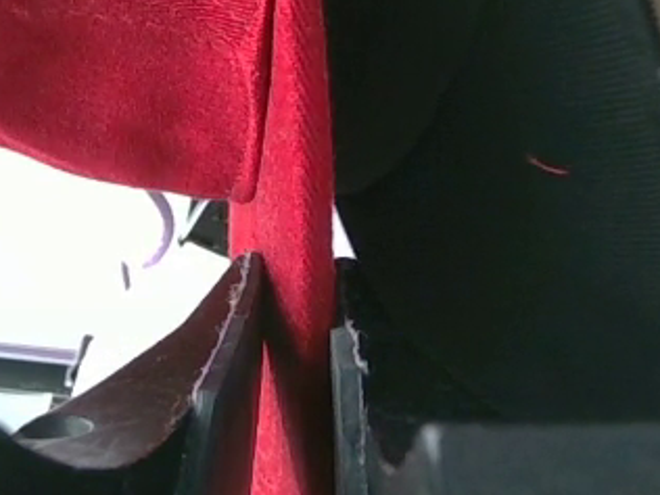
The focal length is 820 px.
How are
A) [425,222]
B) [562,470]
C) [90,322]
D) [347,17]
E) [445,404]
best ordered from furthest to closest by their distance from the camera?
[90,322] → [425,222] → [347,17] → [445,404] → [562,470]

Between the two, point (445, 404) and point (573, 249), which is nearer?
point (445, 404)

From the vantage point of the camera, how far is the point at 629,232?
0.421ft

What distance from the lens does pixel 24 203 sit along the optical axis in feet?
2.765

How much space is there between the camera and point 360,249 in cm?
17.2

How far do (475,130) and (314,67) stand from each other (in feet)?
0.122

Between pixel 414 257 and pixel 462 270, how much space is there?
0.036 feet

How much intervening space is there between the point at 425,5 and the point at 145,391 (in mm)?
71

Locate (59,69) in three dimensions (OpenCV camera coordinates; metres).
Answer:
(-0.043, -0.029, 0.129)

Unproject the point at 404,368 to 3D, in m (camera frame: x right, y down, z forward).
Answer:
(0.008, 0.013, 0.093)

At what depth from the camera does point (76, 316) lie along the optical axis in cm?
94.7

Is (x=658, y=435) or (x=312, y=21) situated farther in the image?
(x=312, y=21)

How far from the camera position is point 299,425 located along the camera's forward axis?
0.407 ft

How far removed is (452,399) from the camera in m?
0.084

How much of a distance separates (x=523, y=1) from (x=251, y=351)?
6.2 cm

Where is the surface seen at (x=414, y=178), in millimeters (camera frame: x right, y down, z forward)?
(16, -13, 150)

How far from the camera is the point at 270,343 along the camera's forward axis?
0.425 feet

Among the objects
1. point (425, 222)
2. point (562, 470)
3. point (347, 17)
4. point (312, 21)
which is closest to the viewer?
point (562, 470)

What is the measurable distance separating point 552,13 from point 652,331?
2.29 inches

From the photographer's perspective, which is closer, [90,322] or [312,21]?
[312,21]

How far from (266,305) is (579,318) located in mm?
57

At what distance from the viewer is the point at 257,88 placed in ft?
0.392

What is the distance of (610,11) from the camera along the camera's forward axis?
10.8cm
